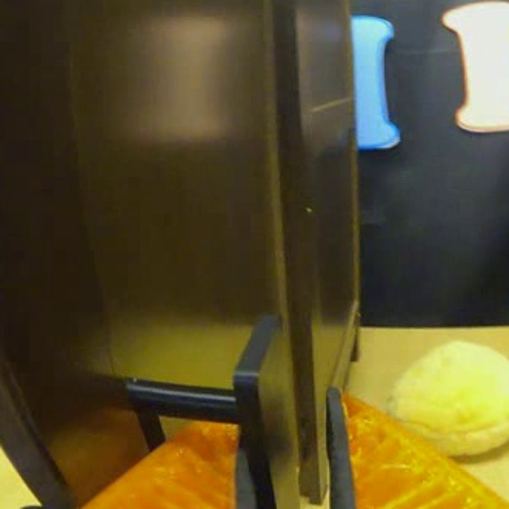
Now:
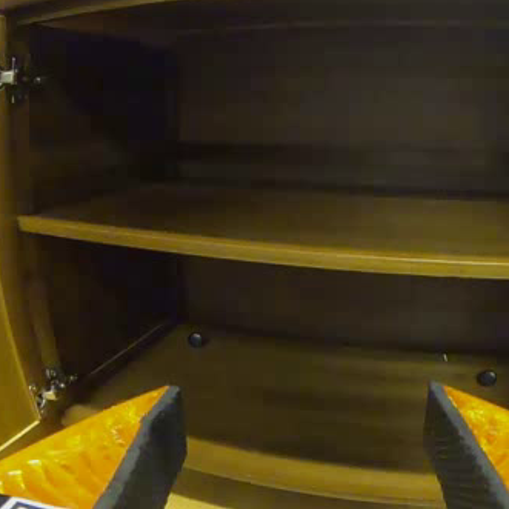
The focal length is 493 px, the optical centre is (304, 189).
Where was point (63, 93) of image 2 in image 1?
out of view
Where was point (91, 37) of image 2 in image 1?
out of view
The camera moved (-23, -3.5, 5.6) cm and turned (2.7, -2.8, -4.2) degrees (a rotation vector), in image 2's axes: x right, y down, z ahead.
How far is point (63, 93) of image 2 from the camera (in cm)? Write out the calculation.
Same point in image 1: out of view, so can't triangulate
Depth ≈ 46.0 cm
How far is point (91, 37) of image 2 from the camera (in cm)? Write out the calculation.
Same point in image 1: out of view, so can't triangulate
Depth ≈ 48.9 cm
